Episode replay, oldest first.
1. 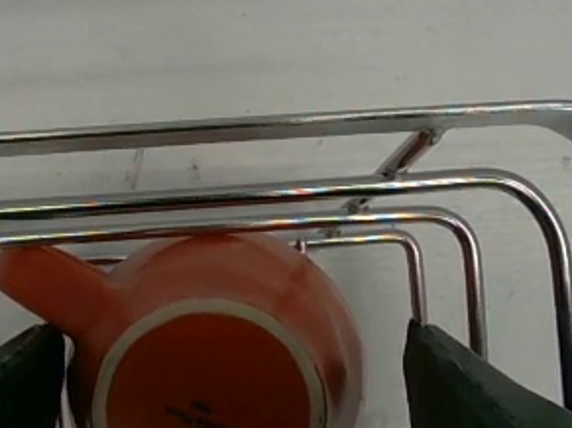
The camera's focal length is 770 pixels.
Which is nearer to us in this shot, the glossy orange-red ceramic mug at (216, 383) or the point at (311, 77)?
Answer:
glossy orange-red ceramic mug at (216, 383)
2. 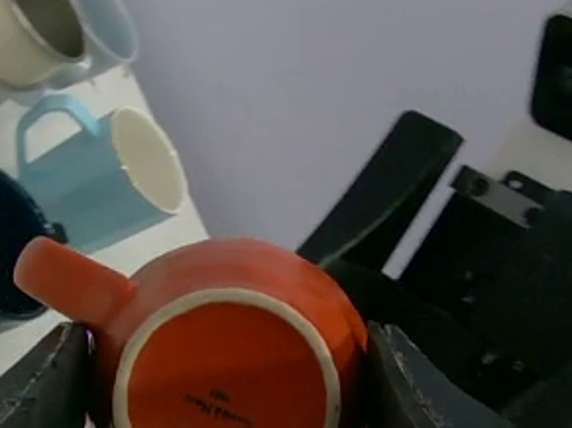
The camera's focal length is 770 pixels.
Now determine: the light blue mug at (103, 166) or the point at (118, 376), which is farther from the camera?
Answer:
light blue mug at (103, 166)
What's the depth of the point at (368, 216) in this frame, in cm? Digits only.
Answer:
23.1
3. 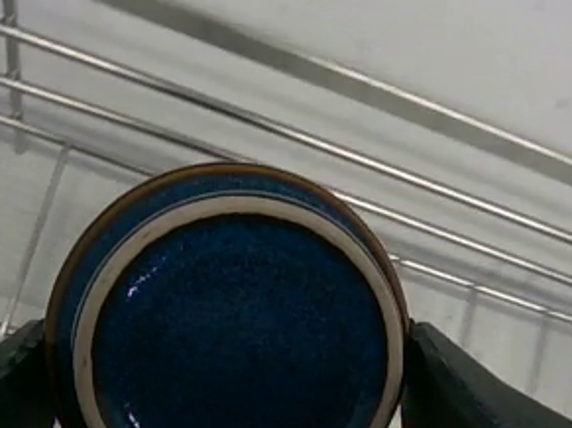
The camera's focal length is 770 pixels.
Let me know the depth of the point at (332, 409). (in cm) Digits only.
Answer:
12.2
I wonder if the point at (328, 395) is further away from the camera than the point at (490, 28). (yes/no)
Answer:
No
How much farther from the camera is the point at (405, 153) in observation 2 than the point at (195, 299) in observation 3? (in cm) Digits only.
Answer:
12.0
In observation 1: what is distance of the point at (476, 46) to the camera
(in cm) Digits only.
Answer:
21.4
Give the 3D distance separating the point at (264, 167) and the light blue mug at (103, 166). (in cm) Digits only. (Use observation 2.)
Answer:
38.3
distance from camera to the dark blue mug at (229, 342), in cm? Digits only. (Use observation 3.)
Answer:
11.9
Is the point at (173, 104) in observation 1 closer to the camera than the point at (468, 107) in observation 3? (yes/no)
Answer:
Yes
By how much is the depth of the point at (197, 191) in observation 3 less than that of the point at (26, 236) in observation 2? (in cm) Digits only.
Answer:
30.5
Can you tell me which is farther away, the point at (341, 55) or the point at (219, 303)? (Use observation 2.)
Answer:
point at (341, 55)
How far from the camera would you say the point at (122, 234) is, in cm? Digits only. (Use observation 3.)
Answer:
12.1
